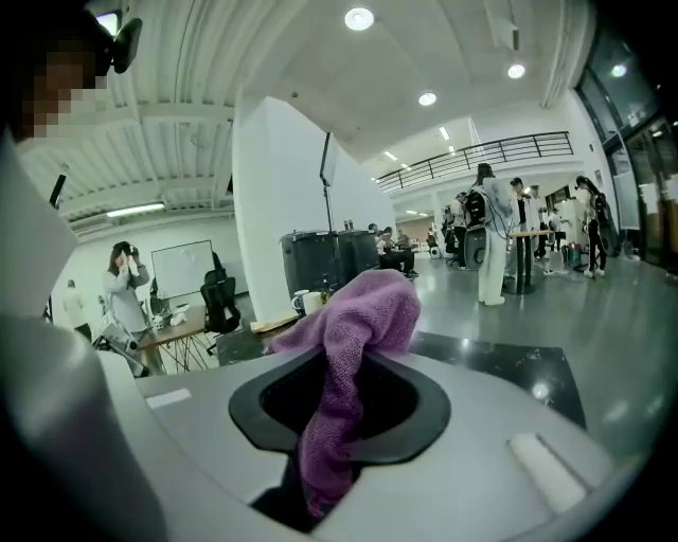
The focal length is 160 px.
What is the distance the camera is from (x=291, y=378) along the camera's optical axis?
0.231 ft

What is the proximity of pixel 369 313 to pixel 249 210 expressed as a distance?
117.1cm

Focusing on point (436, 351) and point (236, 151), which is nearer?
point (436, 351)

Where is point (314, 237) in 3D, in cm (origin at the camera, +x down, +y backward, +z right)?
(-29.5, -148.0, -25.4)

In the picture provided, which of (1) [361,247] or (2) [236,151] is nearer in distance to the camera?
(2) [236,151]

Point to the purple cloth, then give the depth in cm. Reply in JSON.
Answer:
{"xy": [358, 318], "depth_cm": 10.0}

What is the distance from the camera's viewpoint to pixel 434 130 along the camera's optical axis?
3842 millimetres

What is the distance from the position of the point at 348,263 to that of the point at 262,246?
1245 millimetres

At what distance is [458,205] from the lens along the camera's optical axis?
280.6 centimetres

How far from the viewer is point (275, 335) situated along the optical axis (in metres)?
0.551

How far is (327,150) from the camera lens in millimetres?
1073

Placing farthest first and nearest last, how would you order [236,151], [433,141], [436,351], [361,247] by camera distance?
[433,141] > [361,247] > [236,151] > [436,351]

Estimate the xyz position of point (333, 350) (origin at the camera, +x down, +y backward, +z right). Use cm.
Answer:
(5.3, -9.7, -0.5)

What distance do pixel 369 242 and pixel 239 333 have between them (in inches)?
75.00

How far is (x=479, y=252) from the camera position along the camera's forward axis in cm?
144.3

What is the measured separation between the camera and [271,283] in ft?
3.536

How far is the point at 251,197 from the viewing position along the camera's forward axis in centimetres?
98.5

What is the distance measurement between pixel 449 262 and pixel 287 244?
13.912 feet
